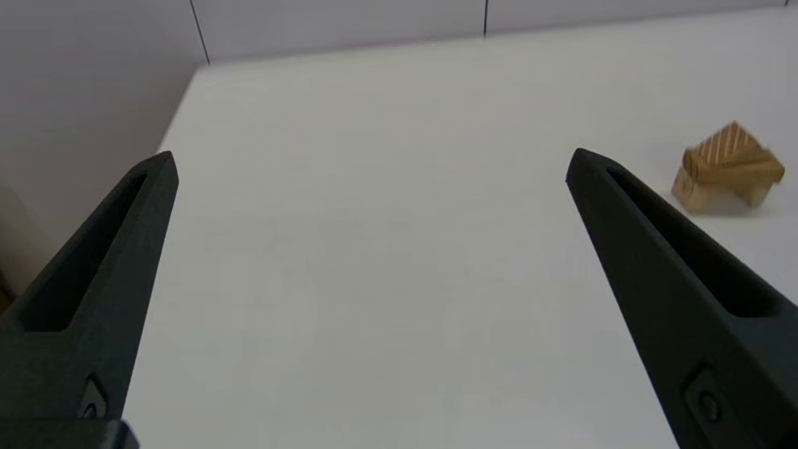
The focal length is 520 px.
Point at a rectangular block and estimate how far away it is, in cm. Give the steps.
Position in the image: (737, 170)
Opposite edges: (690, 147), (759, 206)
Size in the image = √((759 - 690)² + (206 - 147)²) = 91 px
True size ≈ 7.6 cm
Depth = focal length × true size / size in the image = 520 × 7.6 / 91 = 43.4 cm
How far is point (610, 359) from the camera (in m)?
0.34
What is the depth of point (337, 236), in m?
0.46
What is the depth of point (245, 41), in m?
0.74
